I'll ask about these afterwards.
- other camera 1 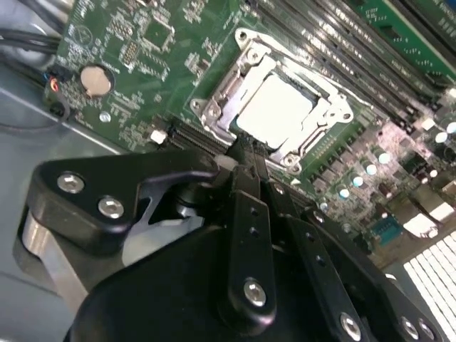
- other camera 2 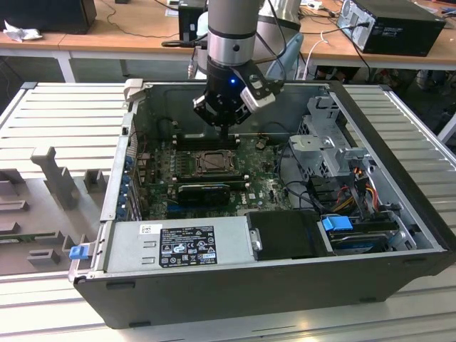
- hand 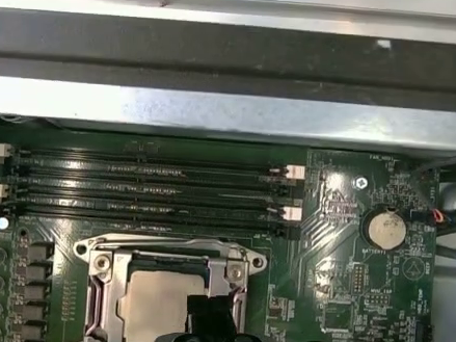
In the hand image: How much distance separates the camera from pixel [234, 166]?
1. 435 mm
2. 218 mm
2
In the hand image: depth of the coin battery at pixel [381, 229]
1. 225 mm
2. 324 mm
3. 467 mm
1
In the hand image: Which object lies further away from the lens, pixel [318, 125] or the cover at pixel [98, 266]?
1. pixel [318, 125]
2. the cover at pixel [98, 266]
2
